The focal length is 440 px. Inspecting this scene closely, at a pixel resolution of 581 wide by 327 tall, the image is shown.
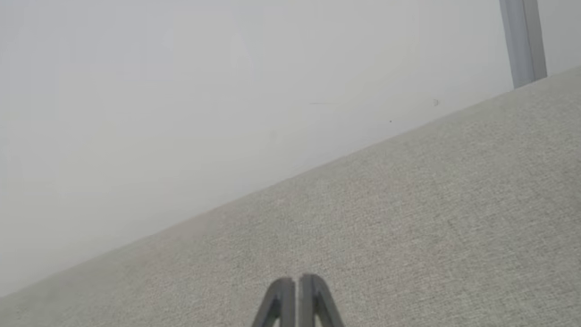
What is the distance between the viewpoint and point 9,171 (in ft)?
2.110

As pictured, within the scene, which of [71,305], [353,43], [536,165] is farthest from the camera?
[353,43]

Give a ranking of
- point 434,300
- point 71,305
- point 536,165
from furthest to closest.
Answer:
point 71,305 → point 536,165 → point 434,300

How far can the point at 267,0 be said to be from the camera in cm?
57.2

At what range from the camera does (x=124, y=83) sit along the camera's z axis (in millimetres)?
602

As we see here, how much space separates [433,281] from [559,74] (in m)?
0.297

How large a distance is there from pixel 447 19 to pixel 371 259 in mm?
422

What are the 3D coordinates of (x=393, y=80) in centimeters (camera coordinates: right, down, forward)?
(14.0, -11.0, 61.6)

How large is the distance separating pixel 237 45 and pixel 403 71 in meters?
0.224

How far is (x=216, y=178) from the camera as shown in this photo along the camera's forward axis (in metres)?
0.661

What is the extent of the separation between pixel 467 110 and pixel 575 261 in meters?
0.230

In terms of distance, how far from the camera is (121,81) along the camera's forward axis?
600 mm

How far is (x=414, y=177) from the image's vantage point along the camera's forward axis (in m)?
0.351

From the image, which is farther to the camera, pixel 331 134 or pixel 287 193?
pixel 331 134

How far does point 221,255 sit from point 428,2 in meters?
0.424

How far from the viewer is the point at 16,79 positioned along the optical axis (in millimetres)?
591

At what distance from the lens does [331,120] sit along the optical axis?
634 mm

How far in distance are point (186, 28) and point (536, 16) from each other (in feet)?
1.596

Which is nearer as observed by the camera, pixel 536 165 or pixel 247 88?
pixel 536 165

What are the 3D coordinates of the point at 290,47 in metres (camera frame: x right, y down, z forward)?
(-0.001, -0.149, 0.595)

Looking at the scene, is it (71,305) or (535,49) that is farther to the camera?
(535,49)

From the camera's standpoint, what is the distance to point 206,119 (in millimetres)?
627

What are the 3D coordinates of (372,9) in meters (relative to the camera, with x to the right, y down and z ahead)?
(0.103, -0.193, 0.583)
